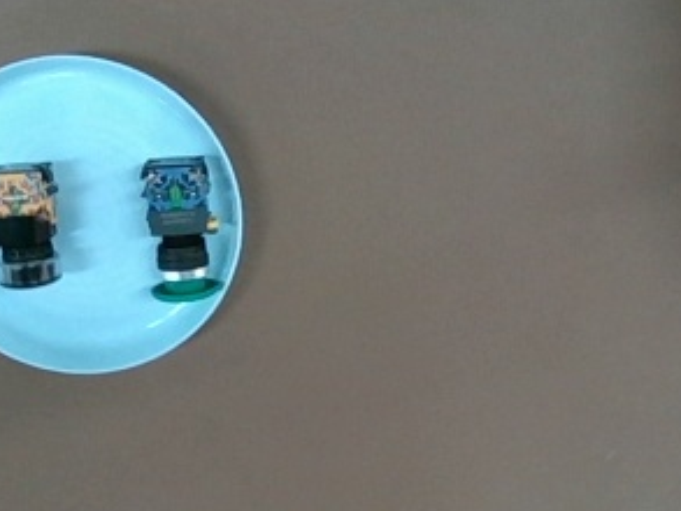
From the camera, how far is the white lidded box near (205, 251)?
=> There isn't a white lidded box in this view.
Is there a light blue plate in this image?
=> Yes.
Measure the straight-line distance from the orange switch near (22, 224) to the surface at (352, 184).
=> 186 millimeters.
Give the depth of the green cap relative to the camera.
=> 506 millimeters.
